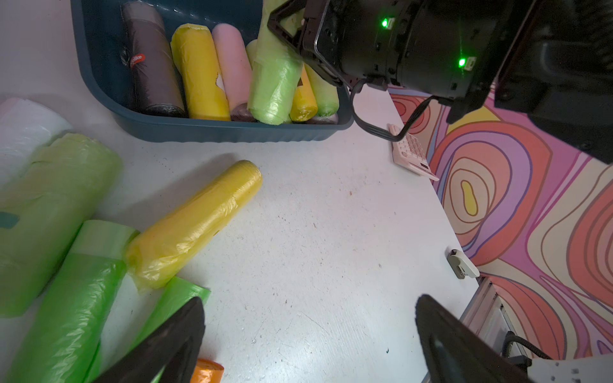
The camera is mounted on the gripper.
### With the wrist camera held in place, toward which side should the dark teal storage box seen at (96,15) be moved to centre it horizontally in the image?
right

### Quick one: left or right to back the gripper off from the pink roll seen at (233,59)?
right

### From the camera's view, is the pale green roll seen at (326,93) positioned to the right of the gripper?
yep

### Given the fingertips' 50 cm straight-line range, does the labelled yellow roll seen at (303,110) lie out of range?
nope

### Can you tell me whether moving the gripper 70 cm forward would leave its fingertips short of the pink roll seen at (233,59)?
nope

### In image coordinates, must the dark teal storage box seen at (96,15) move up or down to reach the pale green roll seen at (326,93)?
down

